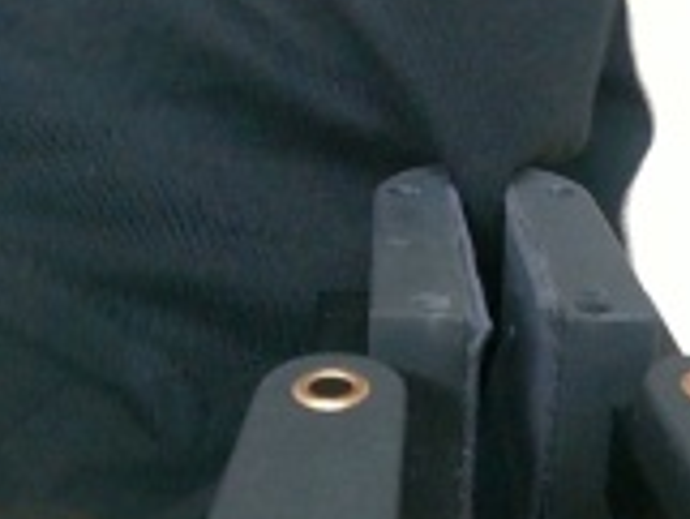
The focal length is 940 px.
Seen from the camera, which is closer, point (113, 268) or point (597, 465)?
point (597, 465)

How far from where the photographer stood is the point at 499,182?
0.384 feet

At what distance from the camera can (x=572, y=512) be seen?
0.080 meters

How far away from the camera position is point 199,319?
4.86 inches

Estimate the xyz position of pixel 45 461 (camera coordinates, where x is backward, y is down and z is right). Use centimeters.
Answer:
(-11.3, 2.3, -3.5)

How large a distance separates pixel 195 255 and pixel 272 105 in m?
0.026

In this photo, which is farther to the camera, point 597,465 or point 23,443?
point 23,443

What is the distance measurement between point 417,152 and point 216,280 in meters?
0.032

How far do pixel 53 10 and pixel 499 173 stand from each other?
0.078 metres

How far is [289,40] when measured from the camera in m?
0.137

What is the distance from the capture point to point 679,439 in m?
0.063

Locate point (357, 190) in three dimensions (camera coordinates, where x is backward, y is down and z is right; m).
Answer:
(-0.131, -0.010, 0.002)

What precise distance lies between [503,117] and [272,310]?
4.0cm

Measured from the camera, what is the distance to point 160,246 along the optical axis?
0.126m

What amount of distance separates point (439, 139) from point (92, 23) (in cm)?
6.1

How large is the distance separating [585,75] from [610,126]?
0.013 meters

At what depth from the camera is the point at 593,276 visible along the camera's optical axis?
3.24 inches

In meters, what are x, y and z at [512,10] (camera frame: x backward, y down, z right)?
(-0.136, -0.037, 0.025)

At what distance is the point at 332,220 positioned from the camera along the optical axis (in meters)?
0.127

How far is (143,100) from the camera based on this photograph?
0.140 m
